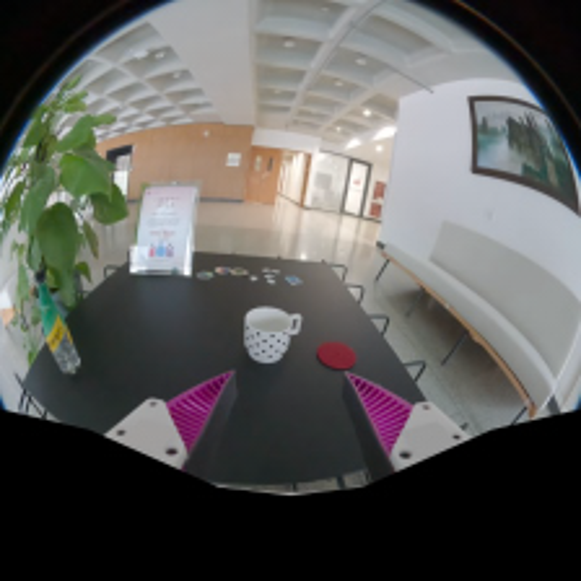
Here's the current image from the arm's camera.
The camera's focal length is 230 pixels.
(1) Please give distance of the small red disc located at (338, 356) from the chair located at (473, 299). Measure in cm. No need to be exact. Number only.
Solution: 112
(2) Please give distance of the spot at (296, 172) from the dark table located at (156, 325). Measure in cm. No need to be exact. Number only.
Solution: 834
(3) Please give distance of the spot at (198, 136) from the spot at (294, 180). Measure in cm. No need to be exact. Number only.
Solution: 390
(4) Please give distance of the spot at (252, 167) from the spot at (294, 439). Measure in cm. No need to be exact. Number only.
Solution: 822
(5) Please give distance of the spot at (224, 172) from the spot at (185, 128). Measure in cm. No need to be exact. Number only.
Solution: 238
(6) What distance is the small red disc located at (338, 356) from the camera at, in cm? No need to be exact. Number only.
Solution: 48
